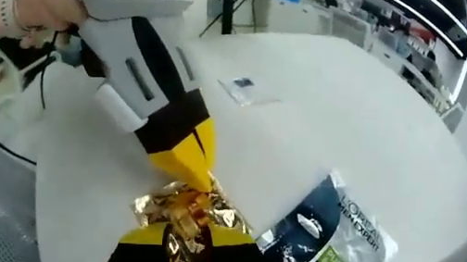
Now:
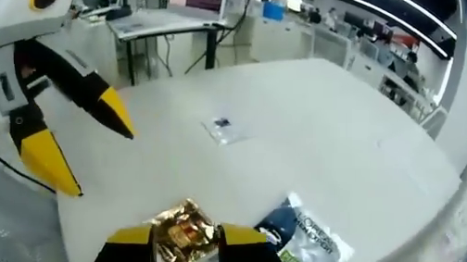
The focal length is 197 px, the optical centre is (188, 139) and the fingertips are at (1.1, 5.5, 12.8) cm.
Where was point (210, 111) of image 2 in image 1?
[229, 71]
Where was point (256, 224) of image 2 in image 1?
[293, 208]
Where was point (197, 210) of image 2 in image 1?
[213, 187]
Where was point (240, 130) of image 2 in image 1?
[265, 93]
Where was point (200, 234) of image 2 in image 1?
[215, 221]
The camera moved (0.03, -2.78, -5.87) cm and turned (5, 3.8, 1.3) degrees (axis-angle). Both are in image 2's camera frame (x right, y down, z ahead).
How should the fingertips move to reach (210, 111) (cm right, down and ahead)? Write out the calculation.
Same point in image 1: (229, 71)
Lens distortion: too large to triangulate
Estimated depth ≈ 35.0 cm
Right of the camera = (x − centre x) × depth ÷ focal length = (210 − 188) × 35.0 ÷ 197 = 3.9 cm
Down from the camera = (y − centre y) × depth ÷ focal length = (111 − 139) × 35.0 ÷ 197 = -5.0 cm
From the fingertips = (right, down, depth) − fingertips = (3.9, -5.0, 35.0) − (1.1, 5.5, 12.8) = (2.8, -10.5, 22.2) cm
Between the fingers? no
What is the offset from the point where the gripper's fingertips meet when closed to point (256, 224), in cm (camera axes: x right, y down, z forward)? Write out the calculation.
Same point in image 1: (293, 208)
Lens distortion: too large to triangulate
Estimated depth ≈ 19.0 cm
Right of the camera ≈ 7.3 cm
Down from the camera ≈ 9.3 cm
From the fingertips = (right, down, depth) − fingertips = (7.3, 9.3, 19.0) − (1.1, 5.5, 12.8) = (6.2, 3.8, 6.2) cm
Between the fingers? no
